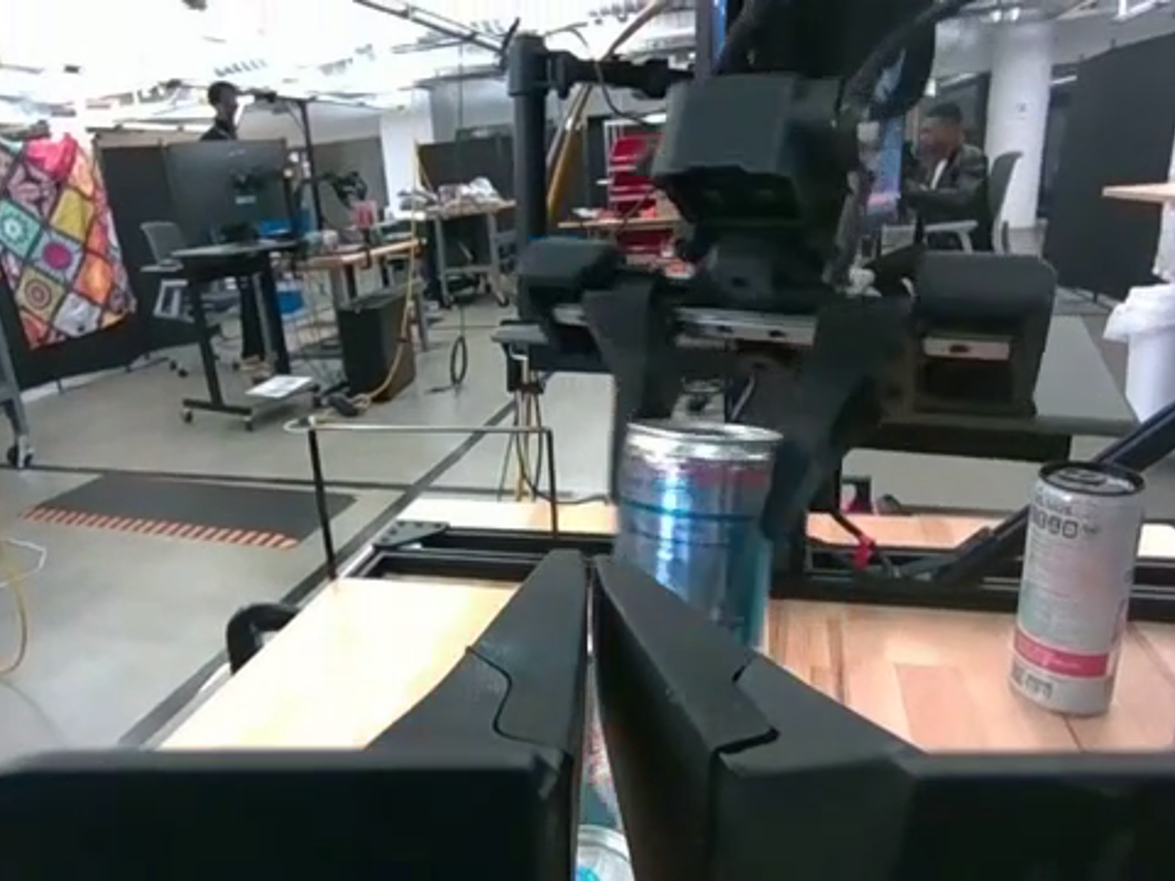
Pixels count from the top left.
Q: What would a ruler say the can at [1088, 498] is, lengthwise? (in inches) Digits only.
A: 6.3
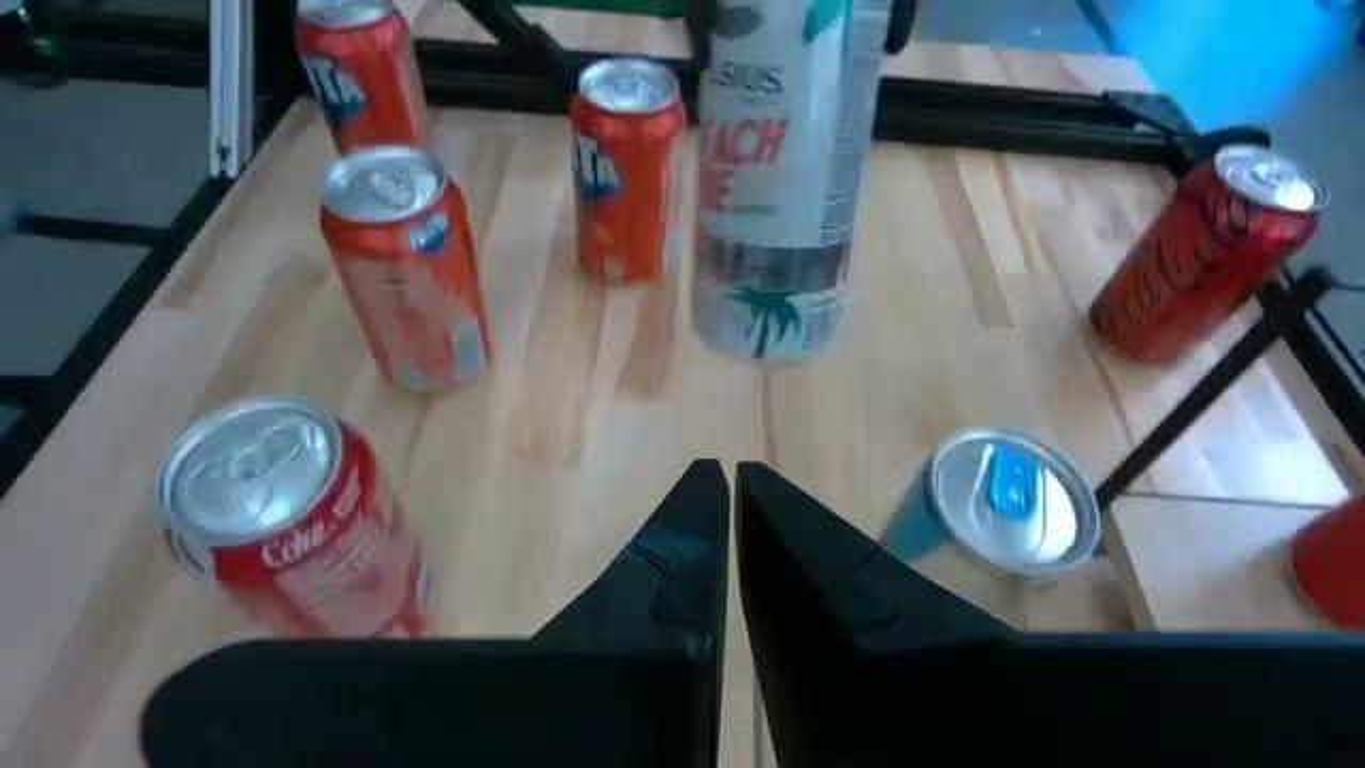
Q: What would a ruler say the red can at [628, 116] is, lengthwise? (in inches) Digits only.
A: 5.1
